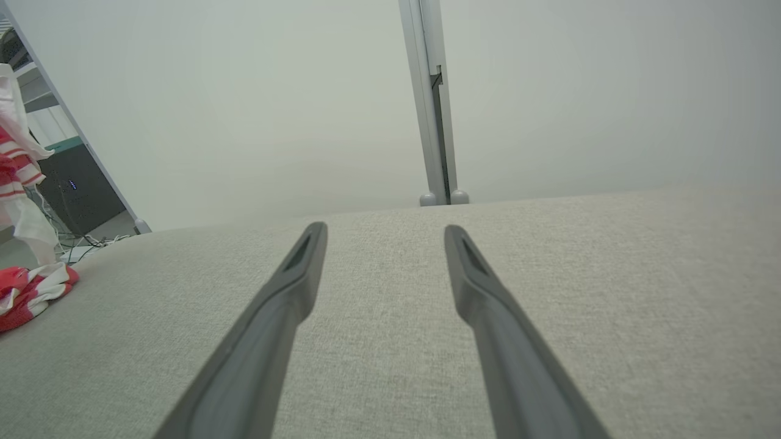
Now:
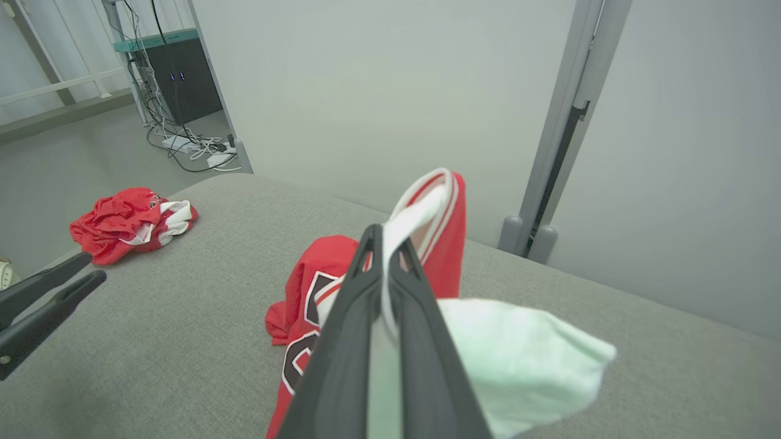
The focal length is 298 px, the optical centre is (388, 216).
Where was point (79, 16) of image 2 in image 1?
out of view
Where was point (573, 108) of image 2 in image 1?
[431, 76]
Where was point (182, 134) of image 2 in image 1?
[82, 243]
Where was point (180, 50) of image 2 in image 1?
[67, 159]
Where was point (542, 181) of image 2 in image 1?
[434, 151]
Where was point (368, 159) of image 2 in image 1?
[277, 190]
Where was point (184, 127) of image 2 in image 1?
[85, 235]
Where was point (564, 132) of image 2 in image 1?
[433, 101]
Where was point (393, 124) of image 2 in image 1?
[288, 146]
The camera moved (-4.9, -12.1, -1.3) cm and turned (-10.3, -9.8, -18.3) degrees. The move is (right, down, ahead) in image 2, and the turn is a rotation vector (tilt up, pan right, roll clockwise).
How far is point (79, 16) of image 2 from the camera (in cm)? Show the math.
In image 1: out of view, so can't triangulate
Depth ≈ 173.8 cm
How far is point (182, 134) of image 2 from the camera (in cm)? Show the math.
In image 1: (82, 243)
Lens distortion: too large to triangulate
Depth ≈ 173.7 cm
